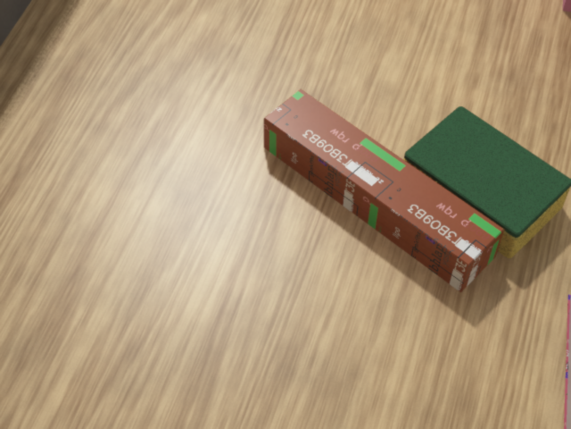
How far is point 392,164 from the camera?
0.772 meters

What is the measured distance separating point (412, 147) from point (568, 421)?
0.233 m

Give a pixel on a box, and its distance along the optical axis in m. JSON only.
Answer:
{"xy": [383, 189], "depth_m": 0.758}

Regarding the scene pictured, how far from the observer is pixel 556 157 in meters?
0.825

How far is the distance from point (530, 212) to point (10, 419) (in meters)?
0.394

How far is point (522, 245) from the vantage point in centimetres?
76.7

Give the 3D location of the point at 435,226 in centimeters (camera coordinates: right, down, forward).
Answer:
(10.8, 0.9, 73.9)

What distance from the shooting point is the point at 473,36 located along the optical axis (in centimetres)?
90.5

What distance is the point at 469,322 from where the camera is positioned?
73.6 centimetres

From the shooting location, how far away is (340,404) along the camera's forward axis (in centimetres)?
69.7

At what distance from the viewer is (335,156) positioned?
0.776 meters

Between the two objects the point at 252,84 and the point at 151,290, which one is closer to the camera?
the point at 151,290

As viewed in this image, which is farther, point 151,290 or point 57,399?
point 151,290

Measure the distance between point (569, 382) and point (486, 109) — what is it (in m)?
0.255

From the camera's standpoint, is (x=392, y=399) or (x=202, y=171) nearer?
(x=392, y=399)

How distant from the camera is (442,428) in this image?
2.255ft

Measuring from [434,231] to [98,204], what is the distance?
25.9 centimetres

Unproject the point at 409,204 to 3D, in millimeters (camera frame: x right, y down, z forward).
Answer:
(91, -7, 750)
